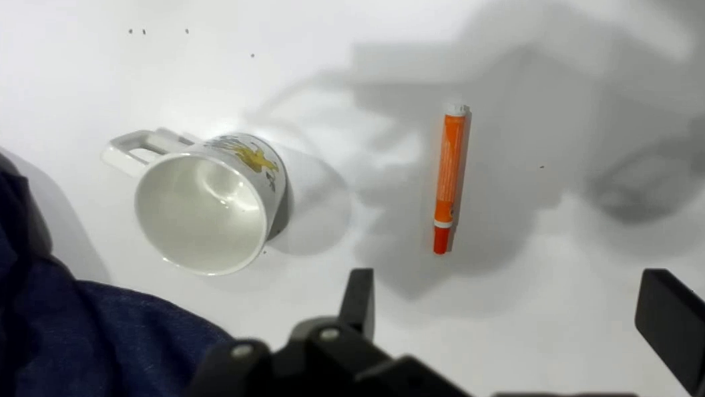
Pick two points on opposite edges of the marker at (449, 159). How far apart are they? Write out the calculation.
Actual span ~ 12.8 cm
Opposite edges: (436, 253), (457, 104)
Apparent span = sqrt((457 - 436)**2 + (253 - 104)**2) = 150 px
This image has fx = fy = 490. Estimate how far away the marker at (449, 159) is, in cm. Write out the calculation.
Depth = focal length * actual span / apparent span = 490 * 12.8 / 150 = 41.8 cm
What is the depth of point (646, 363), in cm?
50.3
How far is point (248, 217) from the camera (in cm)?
41.5
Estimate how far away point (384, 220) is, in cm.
43.4
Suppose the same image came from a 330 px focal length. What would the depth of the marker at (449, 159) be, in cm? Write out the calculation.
Depth = focal length * actual span / apparent span = 330 * 12.8 / 150 = 28.2 cm
